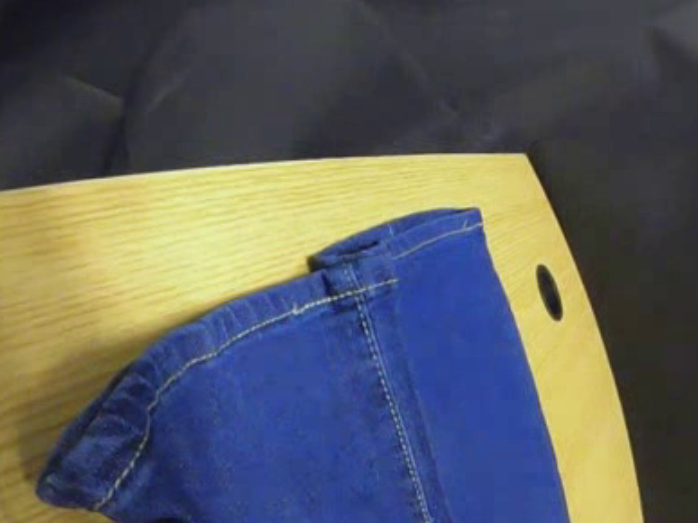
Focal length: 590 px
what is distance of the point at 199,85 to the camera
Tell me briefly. The range from the camera to the point at 199,85 is 695 millimeters.
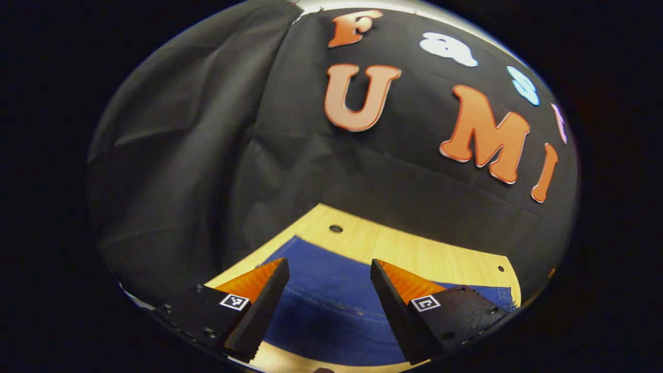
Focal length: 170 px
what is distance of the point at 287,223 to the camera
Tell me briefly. The range from the camera to the point at 287,223 is 870 millimeters.
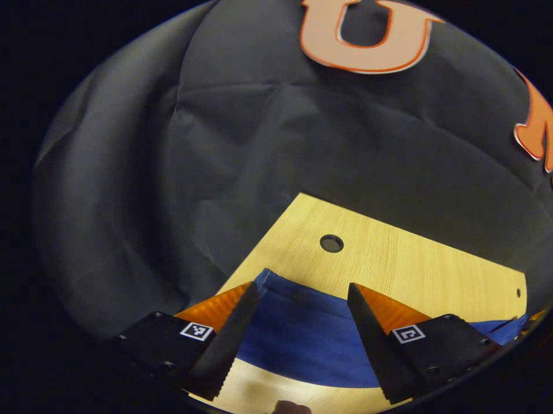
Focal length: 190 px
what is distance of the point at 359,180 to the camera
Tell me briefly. The range from the camera to the point at 359,180 is 424 millimeters.
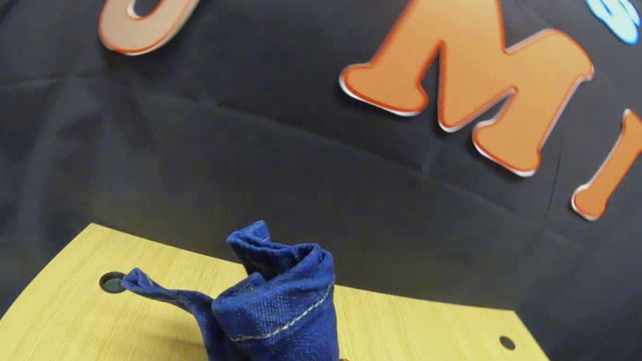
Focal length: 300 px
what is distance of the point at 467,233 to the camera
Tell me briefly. The range from the camera to the point at 467,233 is 511 millimeters.
